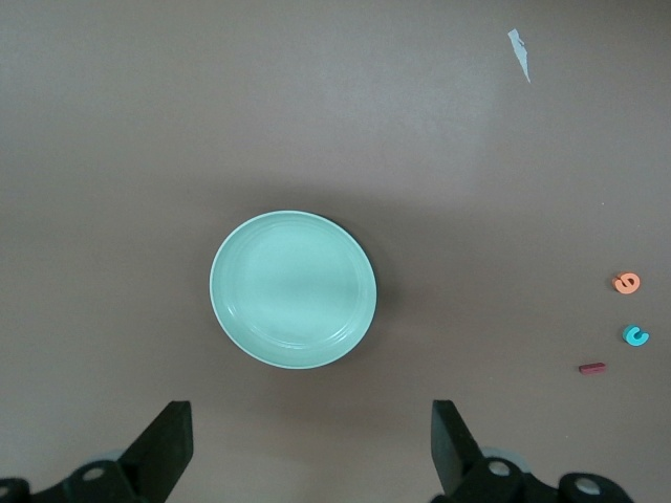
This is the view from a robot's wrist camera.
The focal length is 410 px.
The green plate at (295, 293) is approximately 19 centimetres in width.
